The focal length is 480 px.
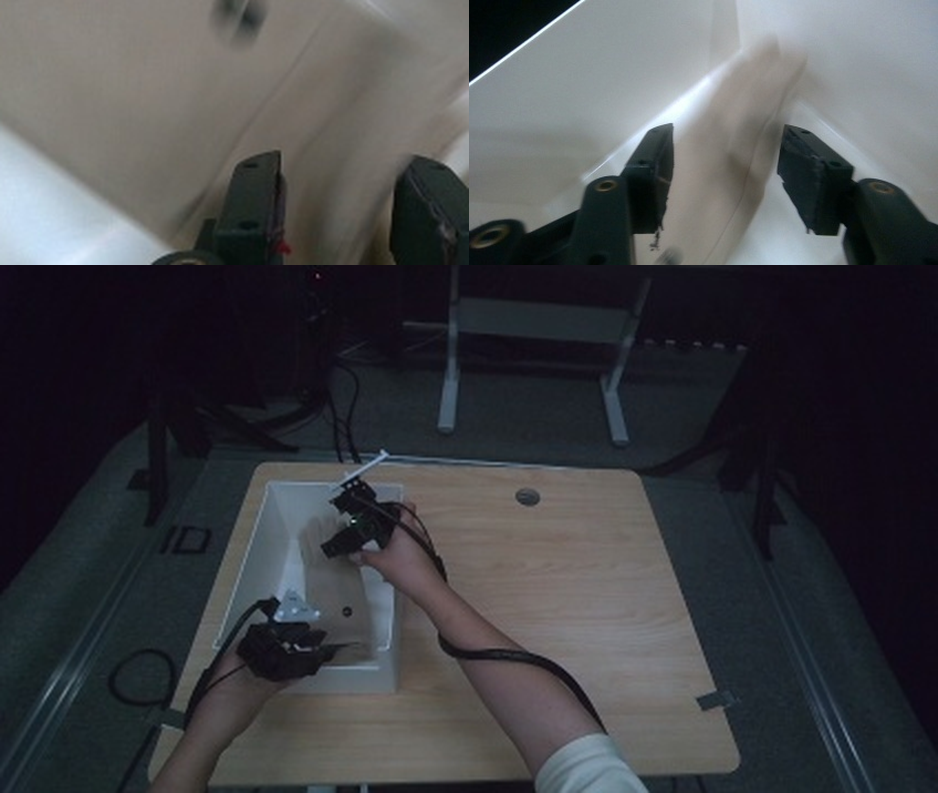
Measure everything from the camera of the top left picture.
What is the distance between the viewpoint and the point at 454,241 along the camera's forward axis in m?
0.067

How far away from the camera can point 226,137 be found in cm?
16.0

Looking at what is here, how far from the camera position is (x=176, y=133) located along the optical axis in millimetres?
167

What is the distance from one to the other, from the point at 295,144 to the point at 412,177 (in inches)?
2.22

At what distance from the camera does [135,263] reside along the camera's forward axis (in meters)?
0.167

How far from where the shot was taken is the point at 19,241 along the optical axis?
0.570 feet

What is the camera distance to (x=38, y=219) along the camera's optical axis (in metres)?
0.177

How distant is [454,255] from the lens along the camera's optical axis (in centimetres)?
6.6

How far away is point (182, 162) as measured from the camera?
0.518ft

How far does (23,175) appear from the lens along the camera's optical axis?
7.27 inches

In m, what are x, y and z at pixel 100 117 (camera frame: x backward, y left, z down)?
(-0.177, 0.046, -0.004)

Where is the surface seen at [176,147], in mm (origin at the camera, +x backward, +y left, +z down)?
(-164, 19, 5)

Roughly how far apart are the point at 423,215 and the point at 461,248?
0.038ft

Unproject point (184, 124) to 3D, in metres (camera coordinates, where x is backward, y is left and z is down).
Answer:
(-0.168, 0.016, -0.002)
